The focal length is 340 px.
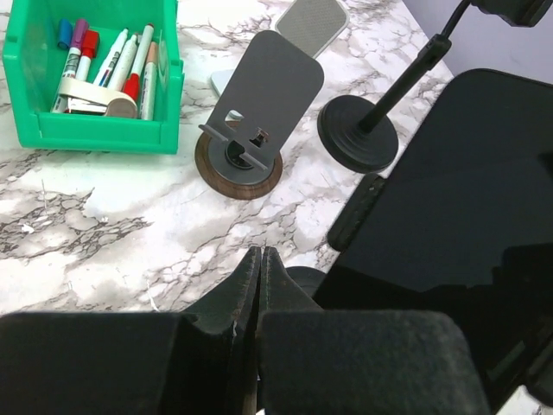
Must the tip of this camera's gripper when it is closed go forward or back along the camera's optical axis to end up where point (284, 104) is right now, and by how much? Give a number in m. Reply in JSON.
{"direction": "forward", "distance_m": 0.130}

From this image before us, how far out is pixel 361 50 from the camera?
1.706 feet

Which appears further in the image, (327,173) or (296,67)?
(327,173)

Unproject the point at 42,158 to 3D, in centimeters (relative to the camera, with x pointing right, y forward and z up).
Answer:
(-20.5, 29.1, 4.6)

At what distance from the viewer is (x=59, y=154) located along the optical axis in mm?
297

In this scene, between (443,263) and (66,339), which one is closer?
(66,339)

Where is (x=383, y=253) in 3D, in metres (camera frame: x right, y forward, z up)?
(0.040, 0.131, -0.016)

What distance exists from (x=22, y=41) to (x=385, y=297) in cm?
30.0

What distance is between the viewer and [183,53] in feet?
1.292

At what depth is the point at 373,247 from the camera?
0.436 ft

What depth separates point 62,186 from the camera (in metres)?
0.288

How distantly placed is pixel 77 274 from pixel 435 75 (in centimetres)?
59.1

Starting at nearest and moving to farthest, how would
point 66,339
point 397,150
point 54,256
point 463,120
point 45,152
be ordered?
point 66,339 < point 463,120 < point 54,256 < point 45,152 < point 397,150

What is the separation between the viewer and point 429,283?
0.412ft

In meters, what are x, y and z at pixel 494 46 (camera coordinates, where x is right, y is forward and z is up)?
(0.353, 0.548, 0.271)

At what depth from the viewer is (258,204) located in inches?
13.70

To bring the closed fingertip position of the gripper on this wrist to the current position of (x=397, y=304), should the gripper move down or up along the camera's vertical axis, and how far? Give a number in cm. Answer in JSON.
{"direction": "down", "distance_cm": 1.8}

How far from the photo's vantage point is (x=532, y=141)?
112mm

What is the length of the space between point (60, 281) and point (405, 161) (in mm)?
264

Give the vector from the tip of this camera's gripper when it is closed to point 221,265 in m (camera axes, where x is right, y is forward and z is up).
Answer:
(-0.046, 0.160, -0.030)

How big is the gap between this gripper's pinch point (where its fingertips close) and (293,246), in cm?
19.5

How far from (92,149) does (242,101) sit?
133mm

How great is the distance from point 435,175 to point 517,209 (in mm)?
28

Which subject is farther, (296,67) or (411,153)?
(296,67)

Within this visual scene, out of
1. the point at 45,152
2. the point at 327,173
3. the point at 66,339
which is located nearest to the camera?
the point at 66,339

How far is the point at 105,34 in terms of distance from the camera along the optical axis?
14.16 inches

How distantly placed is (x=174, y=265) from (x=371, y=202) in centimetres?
21.0
